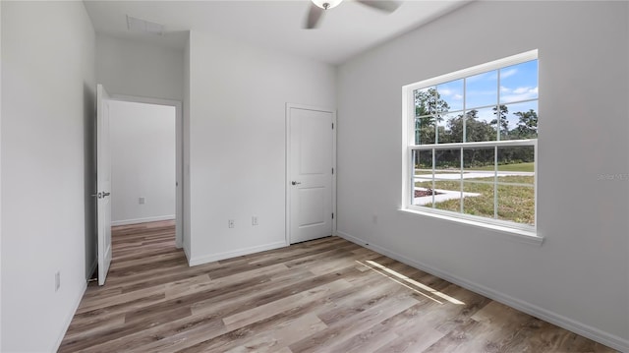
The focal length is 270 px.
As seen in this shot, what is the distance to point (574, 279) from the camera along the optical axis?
1962 millimetres

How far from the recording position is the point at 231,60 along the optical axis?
3354mm

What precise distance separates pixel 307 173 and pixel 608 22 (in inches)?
127

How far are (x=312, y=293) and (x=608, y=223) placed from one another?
2.25m

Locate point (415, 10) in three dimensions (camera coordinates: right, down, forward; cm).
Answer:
(99, -163, 265)

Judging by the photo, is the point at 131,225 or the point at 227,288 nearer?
the point at 227,288

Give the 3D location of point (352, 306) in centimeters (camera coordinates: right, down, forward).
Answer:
(32, 110, 229)

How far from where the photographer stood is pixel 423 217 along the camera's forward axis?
301 centimetres

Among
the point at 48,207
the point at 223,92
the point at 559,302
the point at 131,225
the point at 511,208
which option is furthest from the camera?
the point at 131,225

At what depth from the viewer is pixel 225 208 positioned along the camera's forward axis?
3.39 m

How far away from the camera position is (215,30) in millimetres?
3117

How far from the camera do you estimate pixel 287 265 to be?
3152mm

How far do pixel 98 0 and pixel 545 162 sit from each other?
4112 millimetres

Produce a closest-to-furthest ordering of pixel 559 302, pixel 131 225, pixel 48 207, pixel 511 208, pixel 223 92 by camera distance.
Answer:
pixel 48 207 < pixel 559 302 < pixel 511 208 < pixel 223 92 < pixel 131 225

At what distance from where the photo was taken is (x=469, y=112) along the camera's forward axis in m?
2.71

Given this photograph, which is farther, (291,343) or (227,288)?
(227,288)

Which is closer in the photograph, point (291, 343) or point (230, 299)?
point (291, 343)

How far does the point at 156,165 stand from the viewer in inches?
217

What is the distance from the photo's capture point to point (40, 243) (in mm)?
1574

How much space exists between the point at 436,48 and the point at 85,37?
3.53 metres

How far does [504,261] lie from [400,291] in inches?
36.6

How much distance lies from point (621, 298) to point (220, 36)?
426 cm

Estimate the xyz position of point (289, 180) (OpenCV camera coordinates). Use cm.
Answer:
(-36, 6, 388)
